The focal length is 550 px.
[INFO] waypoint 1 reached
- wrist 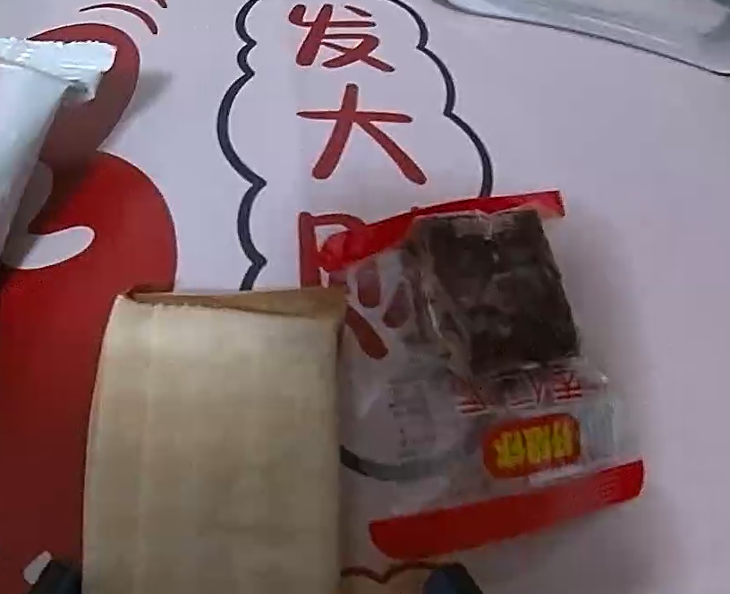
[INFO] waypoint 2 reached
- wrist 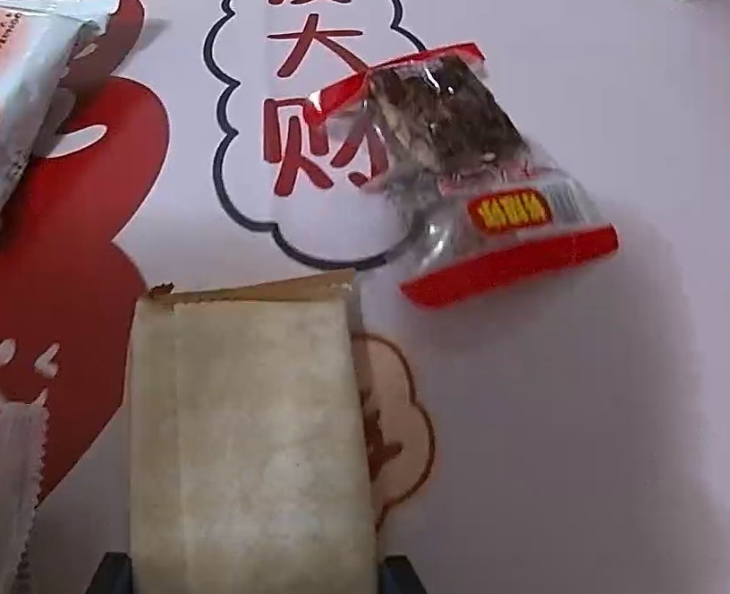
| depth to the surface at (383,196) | 171 mm |
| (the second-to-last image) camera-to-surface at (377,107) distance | 185 mm |
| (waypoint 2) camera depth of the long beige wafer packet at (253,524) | 104 mm |
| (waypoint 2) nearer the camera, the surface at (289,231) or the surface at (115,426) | The surface at (115,426) |
